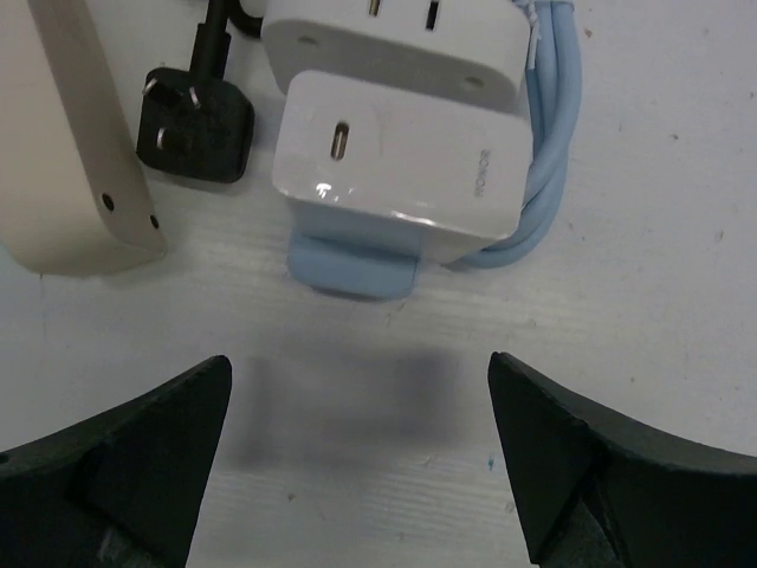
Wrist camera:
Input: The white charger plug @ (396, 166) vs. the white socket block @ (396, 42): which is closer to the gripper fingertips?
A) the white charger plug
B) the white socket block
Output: A)
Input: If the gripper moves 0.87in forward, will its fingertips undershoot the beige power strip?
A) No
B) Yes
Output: B)
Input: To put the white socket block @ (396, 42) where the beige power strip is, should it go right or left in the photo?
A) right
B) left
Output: B)
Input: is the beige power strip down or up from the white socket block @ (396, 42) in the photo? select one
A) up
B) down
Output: B)
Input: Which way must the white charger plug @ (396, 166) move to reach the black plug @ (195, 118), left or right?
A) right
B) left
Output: B)
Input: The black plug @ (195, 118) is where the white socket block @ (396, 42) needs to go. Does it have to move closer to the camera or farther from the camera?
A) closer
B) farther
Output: B)
